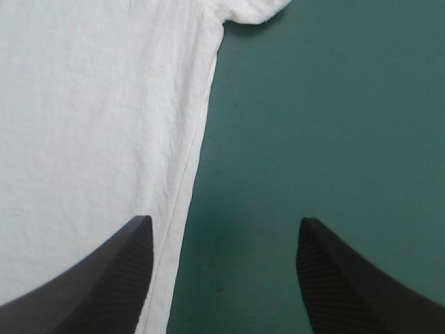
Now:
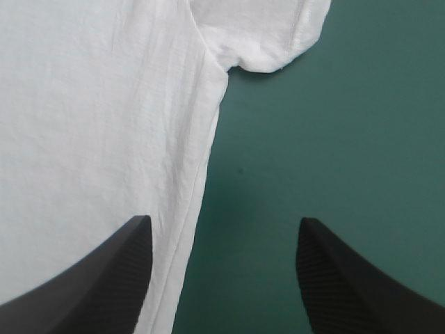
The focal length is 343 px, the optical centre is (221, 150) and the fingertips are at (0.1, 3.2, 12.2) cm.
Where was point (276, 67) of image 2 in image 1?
[262, 19]
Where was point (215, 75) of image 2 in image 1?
[212, 26]
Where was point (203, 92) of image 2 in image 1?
[203, 41]
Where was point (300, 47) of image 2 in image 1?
[279, 2]
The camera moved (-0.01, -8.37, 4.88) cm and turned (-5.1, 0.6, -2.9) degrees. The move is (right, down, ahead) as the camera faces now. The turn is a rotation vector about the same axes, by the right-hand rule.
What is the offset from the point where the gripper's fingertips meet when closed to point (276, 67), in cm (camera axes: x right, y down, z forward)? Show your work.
Same point in image 1: (262, 19)
Lens distortion: small
Corrected for the turn = (262, 19) rotated by (5.1, -0.6, 2.9) degrees = (268, -15)
Shift in y = -15 - 67 = -82 px
Pixels from centre = -15 - 150 = -165 px
Depth = (focal length * move down - pixels from centre * move ahead) / shift = (343 * (-8.37) - (-165) * 4.88) / (-82) = (-2870.91 - (-805.2)) / (-82) = -2065.71 / (-82) = 25.2 cm
Right of the camera = (x - centre x) * depth / focal length = (276 - 221) * 25.2 / 343 = 4.0 cm
Down from the camera = (y - centre y) * depth / focal length = (67 - 150) * 25.2 / 343 = -6.1 cm
From the fingertips = (right, down, depth) - fingertips = (4.0, -6.1, 25.2) - (0.1, 3.2, 12.2) = (3.9, -9.3, 13.0) cm
Is that point where the fingertips would close? no
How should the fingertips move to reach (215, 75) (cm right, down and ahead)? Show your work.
Same point in image 1: (212, 26)
Lens distortion: small
Corrected for the turn = (212, 26) rotated by (5.1, -0.6, 2.9) degrees = (215, -10)
Shift in y = -10 - 75 = -85 px
Pixels from centre = -10 - 150 = -160 px
Depth = (focal length * move down - pixels from centre * move ahead) / shift = (343 * (-8.37) - (-160) * 4.88) / (-85) = (-2870.91 - (-780.8)) / (-85) = -2090.11 / (-85) = 24.6 cm
Right of the camera = (x - centre x) * depth / focal length = (215 - 221) * 24.6 / 343 = -0.4 cm
Down from the camera = (y - centre y) * depth / focal length = (75 - 150) * 24.6 / 343 = -5.4 cm
From the fingertips = (right, down, depth) - fingertips = (-0.4, -5.4, 24.6) - (0.1, 3.2, 12.2) = (-0.5, -8.6, 12.4) cm
Is that point where the fingertips would close? no
